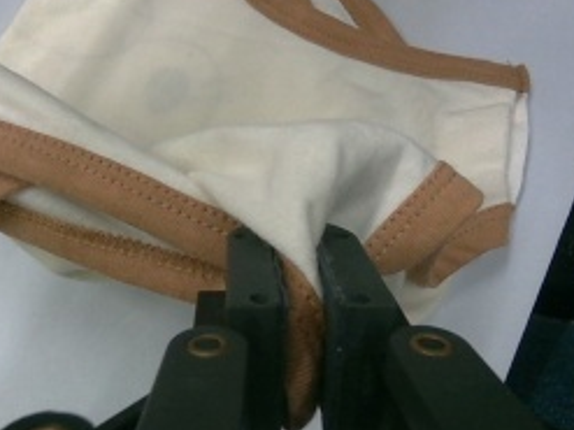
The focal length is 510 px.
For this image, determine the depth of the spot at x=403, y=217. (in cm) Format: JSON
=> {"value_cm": 12.9}
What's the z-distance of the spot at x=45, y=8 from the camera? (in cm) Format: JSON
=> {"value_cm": 23.9}
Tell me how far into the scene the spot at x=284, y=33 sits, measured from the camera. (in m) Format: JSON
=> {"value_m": 0.213}
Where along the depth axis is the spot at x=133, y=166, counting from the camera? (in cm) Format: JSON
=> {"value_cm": 11.9}
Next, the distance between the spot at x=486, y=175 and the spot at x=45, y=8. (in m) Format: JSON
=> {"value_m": 0.214}
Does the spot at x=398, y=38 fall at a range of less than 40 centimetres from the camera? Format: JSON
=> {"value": true}
